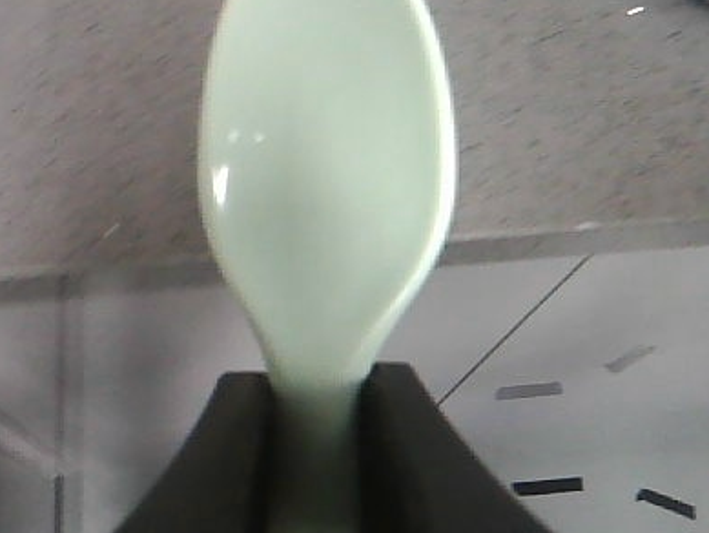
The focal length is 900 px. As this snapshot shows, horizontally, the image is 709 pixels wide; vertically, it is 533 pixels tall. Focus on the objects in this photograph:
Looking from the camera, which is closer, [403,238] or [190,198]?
[403,238]

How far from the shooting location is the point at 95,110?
43.9cm

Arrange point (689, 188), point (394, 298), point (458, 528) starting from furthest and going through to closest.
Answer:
point (689, 188)
point (394, 298)
point (458, 528)

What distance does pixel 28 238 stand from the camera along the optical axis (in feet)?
1.362

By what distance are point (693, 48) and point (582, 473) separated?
76.3 centimetres

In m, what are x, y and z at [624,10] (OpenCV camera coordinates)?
(0.149, -0.142, 0.499)

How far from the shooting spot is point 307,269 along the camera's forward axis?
0.117 m

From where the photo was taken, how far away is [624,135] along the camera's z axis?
471 mm

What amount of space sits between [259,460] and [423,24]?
65 millimetres

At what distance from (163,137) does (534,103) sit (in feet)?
0.631

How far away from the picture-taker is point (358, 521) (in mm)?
120

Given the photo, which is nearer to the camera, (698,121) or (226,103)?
(226,103)

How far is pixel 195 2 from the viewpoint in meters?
0.467

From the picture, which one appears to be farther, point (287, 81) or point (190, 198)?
point (190, 198)

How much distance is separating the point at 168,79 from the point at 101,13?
54 mm

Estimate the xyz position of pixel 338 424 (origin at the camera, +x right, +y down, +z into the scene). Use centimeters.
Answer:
(-0.2, 1.9, 11.3)

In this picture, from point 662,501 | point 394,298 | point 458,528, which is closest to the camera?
point 458,528

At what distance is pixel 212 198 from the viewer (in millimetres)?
123

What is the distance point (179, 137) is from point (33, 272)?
94 mm

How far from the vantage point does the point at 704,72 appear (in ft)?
1.611

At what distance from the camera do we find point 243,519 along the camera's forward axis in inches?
3.26

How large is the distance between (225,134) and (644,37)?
422 mm

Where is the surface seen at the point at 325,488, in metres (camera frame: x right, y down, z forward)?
(-0.004, 0.028, 0.117)
